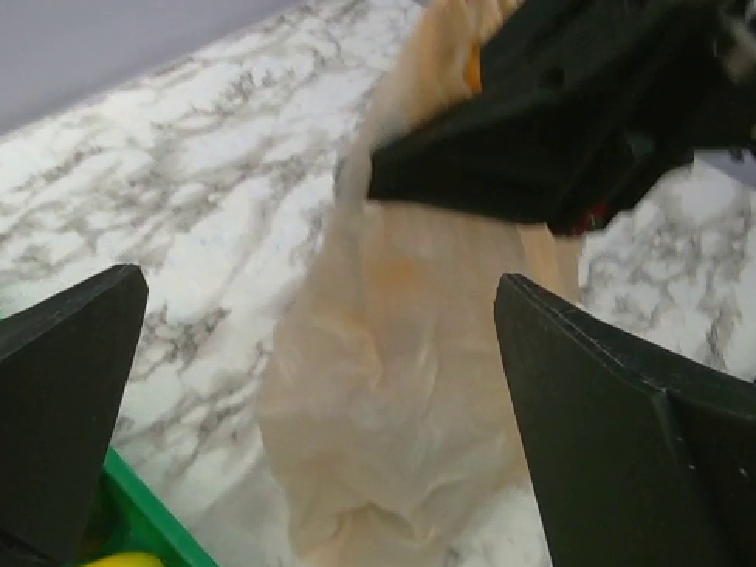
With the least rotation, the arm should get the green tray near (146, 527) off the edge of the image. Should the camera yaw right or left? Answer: right
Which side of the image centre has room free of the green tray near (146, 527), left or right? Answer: right
